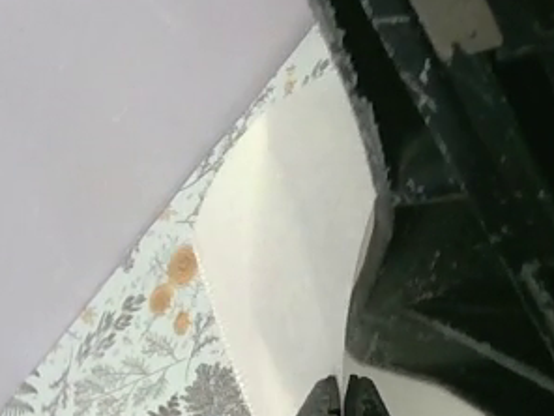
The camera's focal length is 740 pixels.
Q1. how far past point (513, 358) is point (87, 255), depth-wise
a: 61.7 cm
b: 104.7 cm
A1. a

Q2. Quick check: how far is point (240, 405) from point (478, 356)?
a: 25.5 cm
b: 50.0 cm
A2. b

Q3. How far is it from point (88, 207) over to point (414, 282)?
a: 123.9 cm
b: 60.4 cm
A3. b

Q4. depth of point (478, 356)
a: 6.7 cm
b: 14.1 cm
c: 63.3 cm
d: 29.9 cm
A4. b

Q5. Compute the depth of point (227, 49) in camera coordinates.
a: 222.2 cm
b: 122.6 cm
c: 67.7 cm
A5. c

